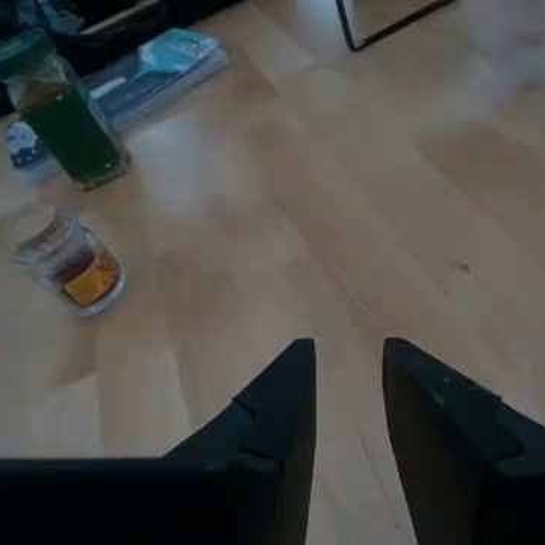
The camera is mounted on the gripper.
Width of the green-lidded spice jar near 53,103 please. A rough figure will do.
4 cm
